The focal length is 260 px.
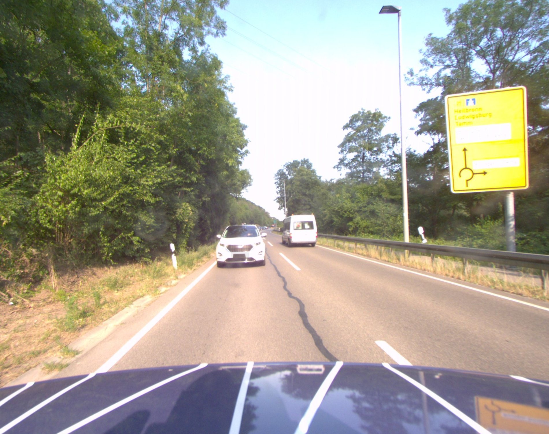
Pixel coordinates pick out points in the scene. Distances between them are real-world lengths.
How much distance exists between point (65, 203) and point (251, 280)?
5249 millimetres

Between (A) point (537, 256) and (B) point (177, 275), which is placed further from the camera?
(A) point (537, 256)

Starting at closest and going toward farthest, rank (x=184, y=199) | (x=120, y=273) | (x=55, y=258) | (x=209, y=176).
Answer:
(x=55, y=258) < (x=120, y=273) < (x=184, y=199) < (x=209, y=176)

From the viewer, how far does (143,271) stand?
9070 mm

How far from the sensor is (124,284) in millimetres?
7316

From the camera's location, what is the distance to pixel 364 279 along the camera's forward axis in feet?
26.2

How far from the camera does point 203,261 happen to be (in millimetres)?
12766

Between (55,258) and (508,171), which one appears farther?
(508,171)

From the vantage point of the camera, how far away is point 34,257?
18.6 feet

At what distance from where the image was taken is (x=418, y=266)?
975cm

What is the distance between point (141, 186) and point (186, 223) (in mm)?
5742

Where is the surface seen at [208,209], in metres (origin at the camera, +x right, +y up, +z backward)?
(-4.86, 0.50, -18.64)

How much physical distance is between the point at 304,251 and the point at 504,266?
10714 mm

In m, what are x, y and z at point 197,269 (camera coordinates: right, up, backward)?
(-3.25, -2.16, -10.52)

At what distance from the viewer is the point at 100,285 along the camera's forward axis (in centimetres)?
566

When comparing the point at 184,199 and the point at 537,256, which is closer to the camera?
the point at 537,256

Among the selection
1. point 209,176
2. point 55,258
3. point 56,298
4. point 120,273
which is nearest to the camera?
point 56,298

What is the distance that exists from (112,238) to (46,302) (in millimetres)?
3233

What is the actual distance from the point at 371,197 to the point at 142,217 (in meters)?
23.5

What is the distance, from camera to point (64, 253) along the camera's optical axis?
6099mm

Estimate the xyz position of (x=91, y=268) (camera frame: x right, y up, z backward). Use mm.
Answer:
(-5376, -1515, -7155)

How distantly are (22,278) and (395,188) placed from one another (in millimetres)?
27866

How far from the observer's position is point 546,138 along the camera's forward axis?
52.5 ft
